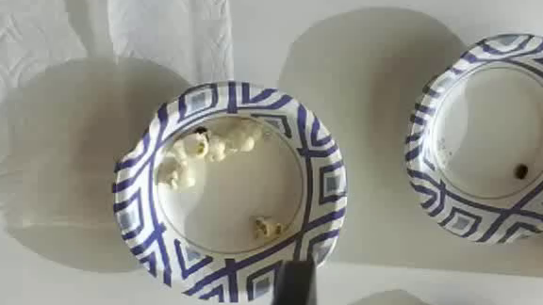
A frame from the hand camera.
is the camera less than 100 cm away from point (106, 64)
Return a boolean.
True
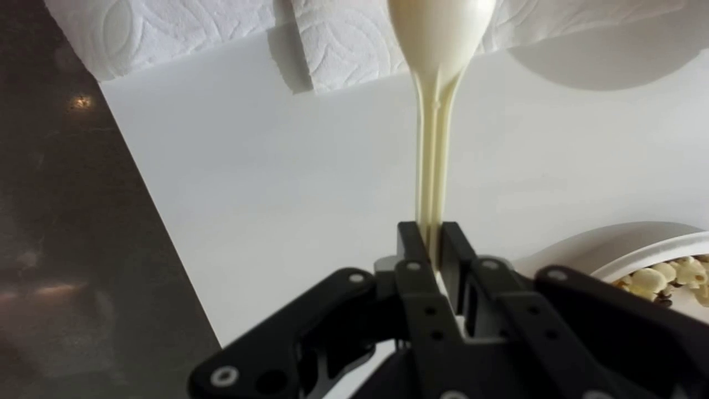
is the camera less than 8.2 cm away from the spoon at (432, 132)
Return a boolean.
False
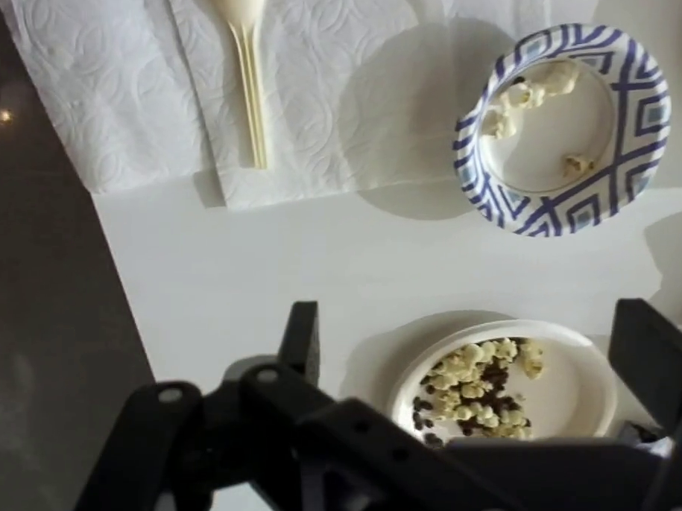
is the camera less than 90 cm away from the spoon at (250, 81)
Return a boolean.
True
